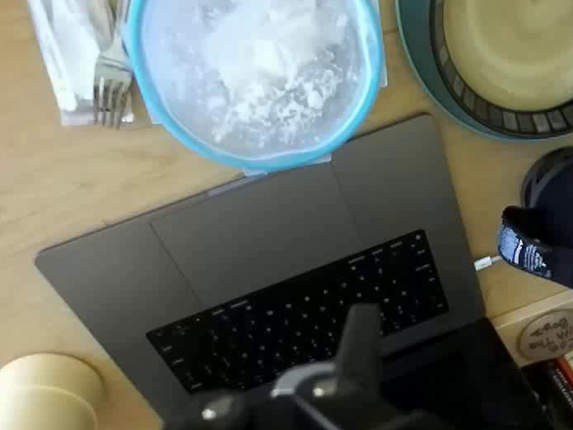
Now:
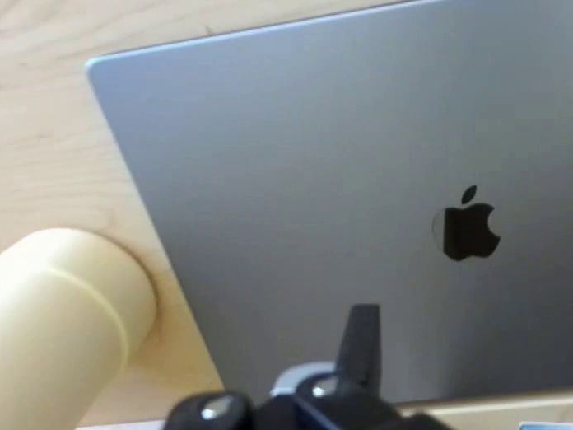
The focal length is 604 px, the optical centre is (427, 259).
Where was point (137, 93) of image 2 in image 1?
[65, 266]
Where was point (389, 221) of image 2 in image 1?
[243, 298]
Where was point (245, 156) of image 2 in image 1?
[143, 284]
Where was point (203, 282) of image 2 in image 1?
[131, 362]
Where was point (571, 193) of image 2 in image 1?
[346, 259]
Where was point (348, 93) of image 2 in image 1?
[200, 237]
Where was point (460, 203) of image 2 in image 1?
[283, 278]
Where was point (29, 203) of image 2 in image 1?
out of view
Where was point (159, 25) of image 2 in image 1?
[72, 227]
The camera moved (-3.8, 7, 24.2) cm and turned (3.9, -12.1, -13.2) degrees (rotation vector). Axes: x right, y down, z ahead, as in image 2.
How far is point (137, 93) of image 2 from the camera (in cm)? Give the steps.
Same point in image 1: (65, 266)
Lens distortion: small
Corrected for the turn = (65, 266) rotated by (-3.9, 12.1, 13.2) degrees = (223, 243)
Shift in y = 243 - 93 = 150 px
Pixels from centre = 243 - 259 = -16 px
Depth = (focal length × move down - pixels from centre × move ahead) / shift = (604 × 7 - (-16) × 24.2) / 150 = (4228 - (-387.2)) / 150 = 4615.2 / 150 = 30.8 cm
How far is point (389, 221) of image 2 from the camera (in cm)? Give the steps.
Same point in image 1: (243, 298)
Lens distortion: small
Corrected for the turn = (243, 298) rotated by (-3.9, 12.1, 13.2) degrees = (366, 310)
Shift in y = 310 - 221 = 89 px
Pixels from centre = 310 - 259 = 51 px
Depth = (focal length × move down - pixels from centre × move ahead) / shift = (604 × 7 - 51 × 24.2) / 89 = (4228 - 1234.2) / 89 = 2993.8 / 89 = 33.6 cm
